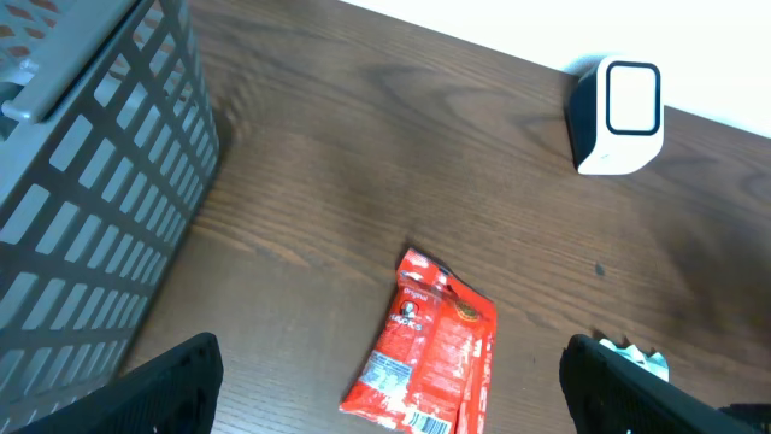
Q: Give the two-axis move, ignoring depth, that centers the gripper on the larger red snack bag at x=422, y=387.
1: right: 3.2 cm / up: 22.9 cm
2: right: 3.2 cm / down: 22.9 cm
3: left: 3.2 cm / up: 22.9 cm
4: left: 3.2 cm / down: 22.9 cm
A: 2
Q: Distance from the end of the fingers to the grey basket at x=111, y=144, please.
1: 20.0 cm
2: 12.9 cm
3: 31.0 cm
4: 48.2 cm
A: 1
